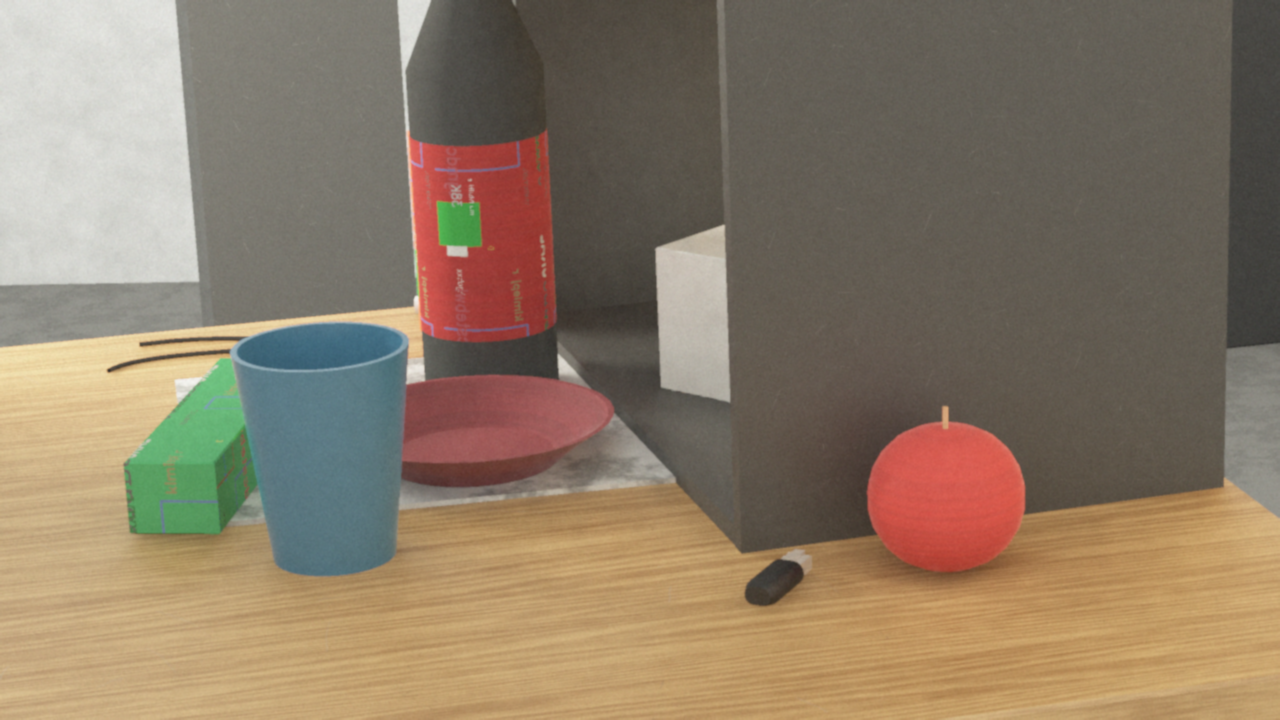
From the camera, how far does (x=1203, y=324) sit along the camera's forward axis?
4.755 feet

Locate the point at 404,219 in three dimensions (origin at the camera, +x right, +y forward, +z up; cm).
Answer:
(-25.1, 314.6, 15.0)

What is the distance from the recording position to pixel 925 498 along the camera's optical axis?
4.413 feet

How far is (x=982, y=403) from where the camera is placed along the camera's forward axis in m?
1.427

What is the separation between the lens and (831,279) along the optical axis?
1388 mm

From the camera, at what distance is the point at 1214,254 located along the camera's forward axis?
4.726ft

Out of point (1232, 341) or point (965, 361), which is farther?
point (1232, 341)

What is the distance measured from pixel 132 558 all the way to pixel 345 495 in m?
0.124

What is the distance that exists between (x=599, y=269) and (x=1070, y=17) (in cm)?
48.3

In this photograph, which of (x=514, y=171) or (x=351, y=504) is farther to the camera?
(x=514, y=171)

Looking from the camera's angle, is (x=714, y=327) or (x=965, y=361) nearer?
(x=965, y=361)

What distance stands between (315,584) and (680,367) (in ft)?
1.004

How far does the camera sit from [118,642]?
1.336 meters

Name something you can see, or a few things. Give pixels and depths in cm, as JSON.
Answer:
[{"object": "box", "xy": [193, 462], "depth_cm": 145.2}, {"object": "plug", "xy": [778, 578], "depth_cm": 134.9}]

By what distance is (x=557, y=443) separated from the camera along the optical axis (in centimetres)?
156.1

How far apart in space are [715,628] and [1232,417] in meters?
2.895

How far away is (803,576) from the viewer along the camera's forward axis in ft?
4.488

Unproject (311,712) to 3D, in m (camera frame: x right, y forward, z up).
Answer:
(-0.139, 1.250, -0.149)
